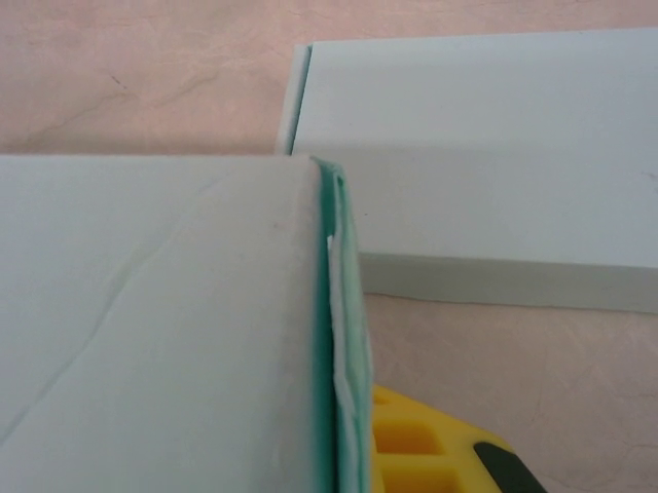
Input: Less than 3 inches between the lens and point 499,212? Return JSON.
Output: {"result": false}
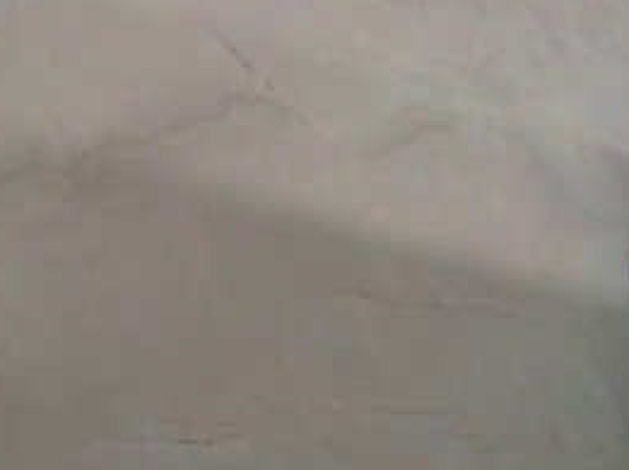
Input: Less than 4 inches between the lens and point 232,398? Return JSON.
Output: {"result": false}
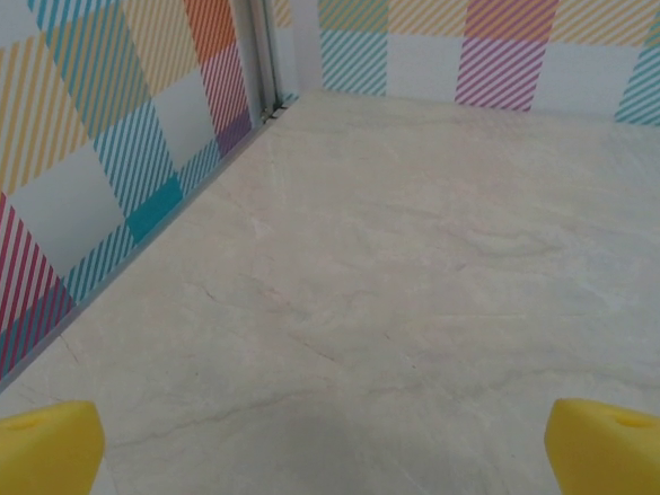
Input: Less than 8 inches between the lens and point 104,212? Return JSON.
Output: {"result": false}
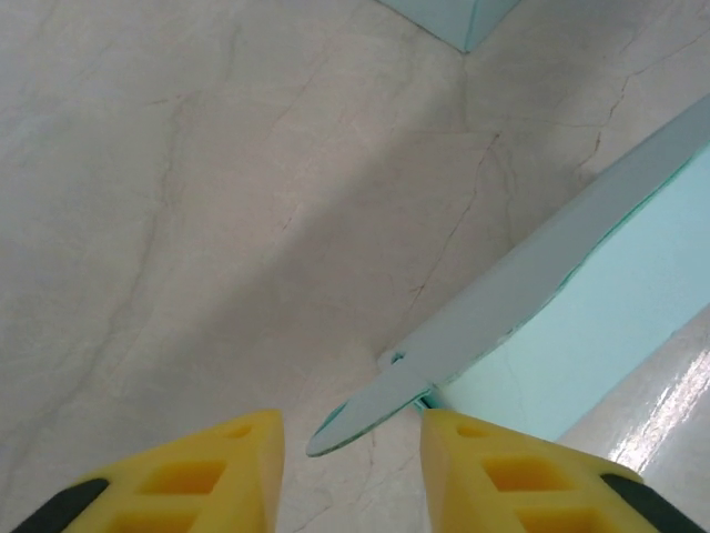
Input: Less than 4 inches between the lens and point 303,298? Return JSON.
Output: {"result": false}
